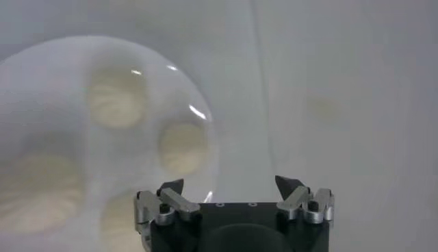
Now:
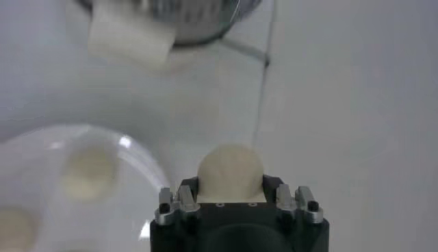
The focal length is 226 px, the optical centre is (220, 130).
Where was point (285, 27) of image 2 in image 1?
out of view
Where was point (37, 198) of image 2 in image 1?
[56, 161]
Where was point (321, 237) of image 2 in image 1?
on the gripper
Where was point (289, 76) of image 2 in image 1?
out of view
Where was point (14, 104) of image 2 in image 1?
out of view
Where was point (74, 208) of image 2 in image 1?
[102, 164]
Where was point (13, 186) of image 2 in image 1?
[20, 152]
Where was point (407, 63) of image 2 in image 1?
out of view
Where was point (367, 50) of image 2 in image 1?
out of view
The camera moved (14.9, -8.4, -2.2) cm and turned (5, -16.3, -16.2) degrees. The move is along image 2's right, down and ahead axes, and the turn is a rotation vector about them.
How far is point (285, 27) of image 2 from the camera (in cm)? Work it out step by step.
Match in image 1: out of view, so can't triangulate
Depth: about 48.7 cm
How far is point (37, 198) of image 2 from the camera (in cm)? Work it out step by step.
Match in image 1: (56, 161)
Lens distortion: small
With the camera's turn undone = (56, 161) rotated by (-5, 16.3, 16.2) degrees = (134, 143)
Shift in x = 134 - 37 = 97 px
Pixels from centre = 134 - 220 = -86 px
Depth = (focal length * move right - pixels from centre * move ahead) / shift = (226 * 14.9 - (-86) * (-2.2)) / 97 = (3367.4 - 189.2) / 97 = 3178.2 / 97 = 32.8 cm
